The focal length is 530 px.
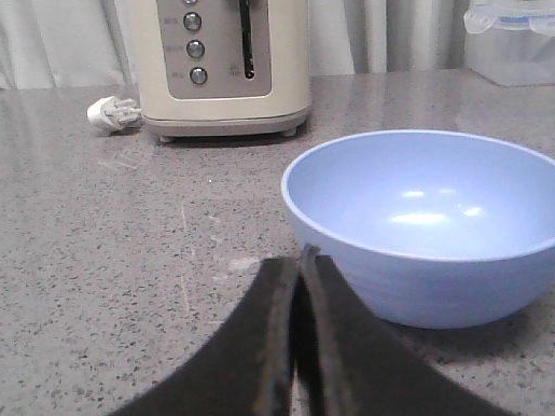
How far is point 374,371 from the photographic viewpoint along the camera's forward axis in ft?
0.241

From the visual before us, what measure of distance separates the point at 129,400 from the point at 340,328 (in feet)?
0.519

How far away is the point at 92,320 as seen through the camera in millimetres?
255

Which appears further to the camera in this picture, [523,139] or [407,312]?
[523,139]

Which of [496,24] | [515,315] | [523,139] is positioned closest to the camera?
[515,315]

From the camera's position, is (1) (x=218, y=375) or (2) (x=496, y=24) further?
(2) (x=496, y=24)

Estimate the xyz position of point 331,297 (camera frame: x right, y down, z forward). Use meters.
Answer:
(0.010, 0.016, 0.097)

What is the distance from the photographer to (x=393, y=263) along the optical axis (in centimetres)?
19.0

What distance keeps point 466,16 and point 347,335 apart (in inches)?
25.05

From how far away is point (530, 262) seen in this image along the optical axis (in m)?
0.183

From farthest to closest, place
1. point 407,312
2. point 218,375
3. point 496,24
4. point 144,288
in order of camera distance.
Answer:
point 496,24
point 144,288
point 407,312
point 218,375

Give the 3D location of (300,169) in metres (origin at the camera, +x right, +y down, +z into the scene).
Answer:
(0.012, -0.019, 0.268)

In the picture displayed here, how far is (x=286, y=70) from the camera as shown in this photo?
0.420m

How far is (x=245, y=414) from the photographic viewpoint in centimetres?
6.4

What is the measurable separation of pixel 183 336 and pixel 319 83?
0.457 meters

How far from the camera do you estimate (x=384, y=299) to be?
207mm

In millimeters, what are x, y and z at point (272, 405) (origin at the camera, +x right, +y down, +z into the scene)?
(-1, 24, 68)

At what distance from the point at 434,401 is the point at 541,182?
0.720 ft

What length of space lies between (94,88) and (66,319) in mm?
477

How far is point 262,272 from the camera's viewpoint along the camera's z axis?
0.110 m

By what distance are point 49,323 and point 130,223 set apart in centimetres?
9.5

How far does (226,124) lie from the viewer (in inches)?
17.02

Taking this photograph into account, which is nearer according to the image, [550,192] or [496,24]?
[550,192]
